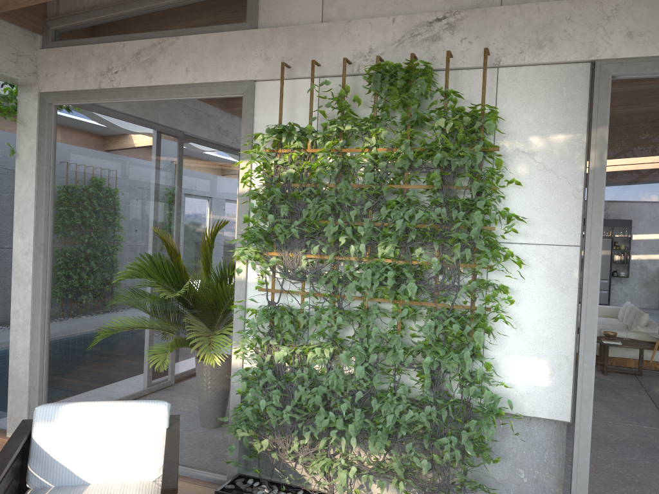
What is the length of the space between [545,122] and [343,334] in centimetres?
167

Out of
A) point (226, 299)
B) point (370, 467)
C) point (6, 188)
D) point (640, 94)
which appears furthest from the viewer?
point (6, 188)

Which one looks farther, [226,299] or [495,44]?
[226,299]

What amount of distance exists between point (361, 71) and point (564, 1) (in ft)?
3.75

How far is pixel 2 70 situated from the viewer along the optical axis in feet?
13.2

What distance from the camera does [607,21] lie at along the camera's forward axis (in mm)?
2929

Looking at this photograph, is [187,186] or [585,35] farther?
[187,186]

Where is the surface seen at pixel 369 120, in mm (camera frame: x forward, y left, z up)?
(3202, -226, 709)

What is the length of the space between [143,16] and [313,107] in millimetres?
1503

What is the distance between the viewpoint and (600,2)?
2.94 metres

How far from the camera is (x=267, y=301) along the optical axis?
3666mm

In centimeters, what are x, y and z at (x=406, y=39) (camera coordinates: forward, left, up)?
(330, -44, 120)

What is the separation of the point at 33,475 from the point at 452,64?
3038 millimetres

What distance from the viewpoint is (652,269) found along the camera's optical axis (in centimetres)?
291

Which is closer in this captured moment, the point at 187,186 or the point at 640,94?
the point at 640,94

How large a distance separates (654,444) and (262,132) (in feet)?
9.28

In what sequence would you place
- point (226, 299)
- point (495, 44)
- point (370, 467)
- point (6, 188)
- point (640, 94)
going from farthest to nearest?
1. point (6, 188)
2. point (226, 299)
3. point (370, 467)
4. point (495, 44)
5. point (640, 94)

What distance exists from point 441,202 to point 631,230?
97 cm

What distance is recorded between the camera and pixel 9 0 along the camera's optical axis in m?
3.77

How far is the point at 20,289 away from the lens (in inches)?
172

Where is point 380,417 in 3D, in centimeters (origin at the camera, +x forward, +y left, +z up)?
(320, -29, -96)

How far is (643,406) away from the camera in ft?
9.62

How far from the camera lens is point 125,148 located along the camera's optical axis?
13.4 feet
